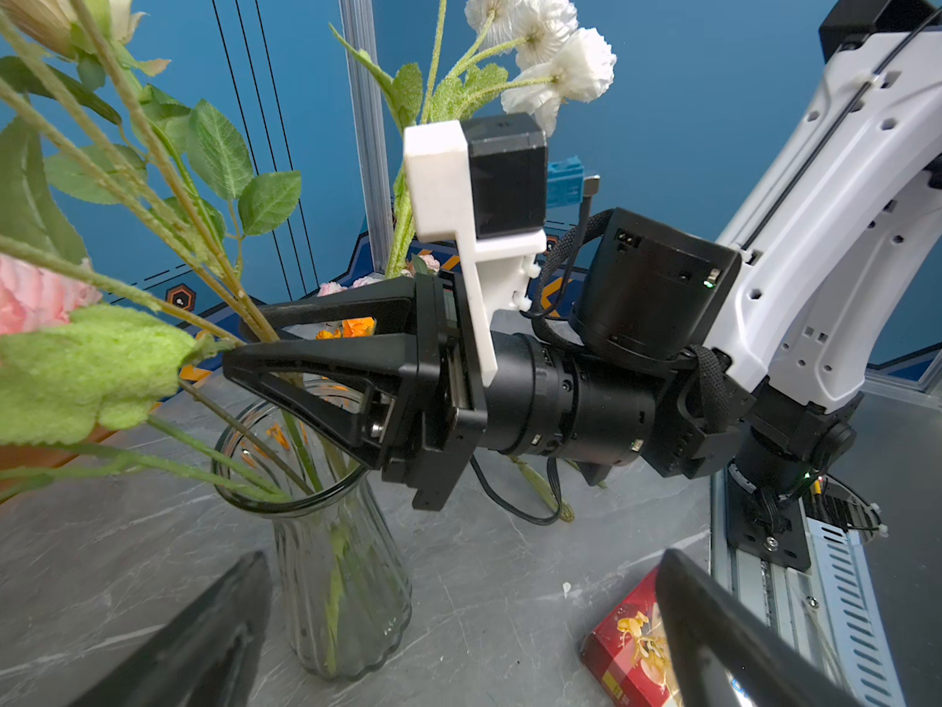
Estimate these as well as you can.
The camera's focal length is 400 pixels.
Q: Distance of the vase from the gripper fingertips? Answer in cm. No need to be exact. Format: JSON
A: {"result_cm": 23}
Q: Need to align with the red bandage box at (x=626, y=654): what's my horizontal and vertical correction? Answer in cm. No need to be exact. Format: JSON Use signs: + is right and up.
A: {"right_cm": 12, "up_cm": -24}
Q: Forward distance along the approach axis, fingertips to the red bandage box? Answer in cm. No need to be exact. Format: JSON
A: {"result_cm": 10}
